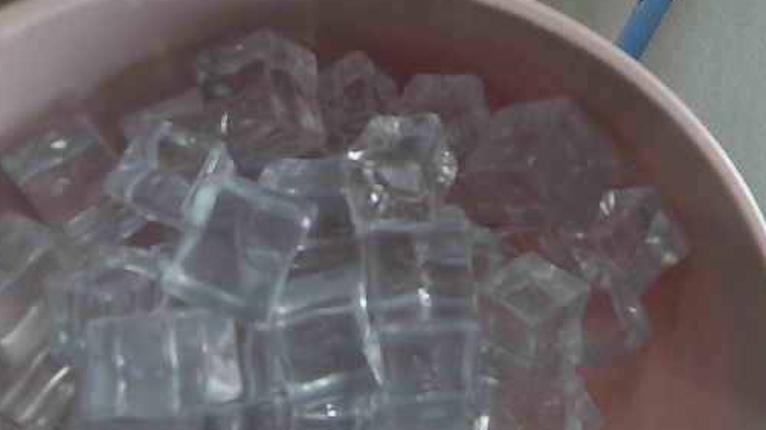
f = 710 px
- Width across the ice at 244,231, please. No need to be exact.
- Best guess: 2cm.
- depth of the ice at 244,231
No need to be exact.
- I'd say 14cm.
